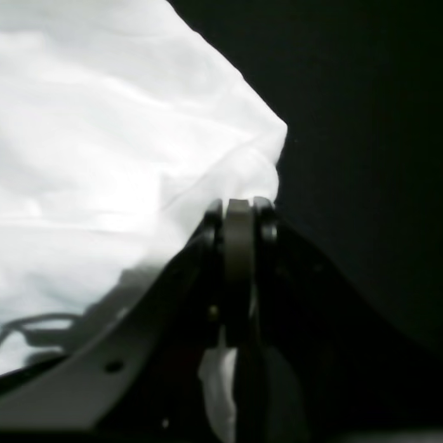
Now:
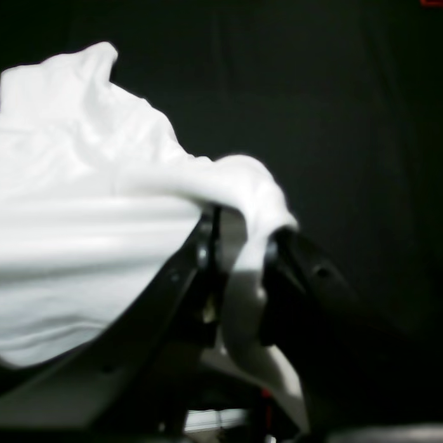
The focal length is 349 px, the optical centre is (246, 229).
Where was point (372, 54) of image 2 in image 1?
out of view
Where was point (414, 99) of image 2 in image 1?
out of view
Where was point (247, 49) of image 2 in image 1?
out of view
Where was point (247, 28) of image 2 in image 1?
out of view
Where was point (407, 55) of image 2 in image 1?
out of view
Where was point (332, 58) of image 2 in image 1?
out of view
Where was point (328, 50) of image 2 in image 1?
out of view
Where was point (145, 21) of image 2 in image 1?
out of view
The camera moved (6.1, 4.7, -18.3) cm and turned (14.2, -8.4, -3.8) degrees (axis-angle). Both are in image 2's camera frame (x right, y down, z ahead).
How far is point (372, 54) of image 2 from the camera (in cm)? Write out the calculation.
Match in image 1: out of view, so can't triangulate
Depth ≈ 56.1 cm
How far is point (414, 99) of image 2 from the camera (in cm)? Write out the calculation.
Match in image 1: out of view, so can't triangulate
Depth ≈ 54.0 cm
